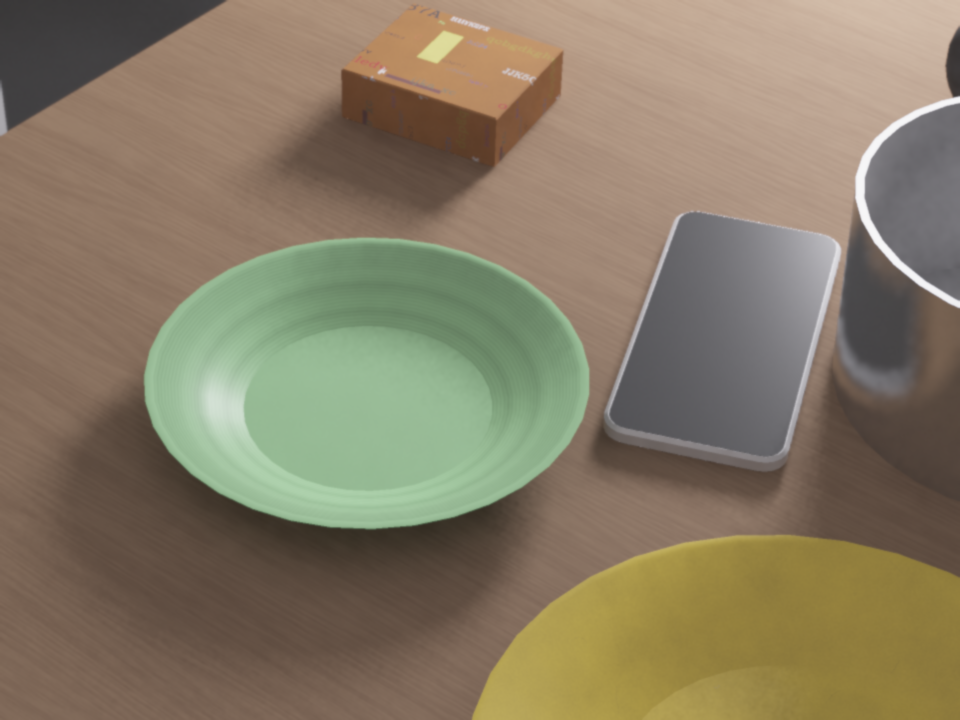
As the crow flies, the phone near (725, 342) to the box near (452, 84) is 20.5 cm.
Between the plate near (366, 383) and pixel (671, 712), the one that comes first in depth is pixel (671, 712).
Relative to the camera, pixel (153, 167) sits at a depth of 106.6 cm.
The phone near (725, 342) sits 96.4 cm from the camera.
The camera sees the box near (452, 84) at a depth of 107.5 cm.
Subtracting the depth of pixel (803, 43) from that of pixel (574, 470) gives -25.3 cm.
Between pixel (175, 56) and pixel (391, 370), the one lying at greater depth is pixel (175, 56).
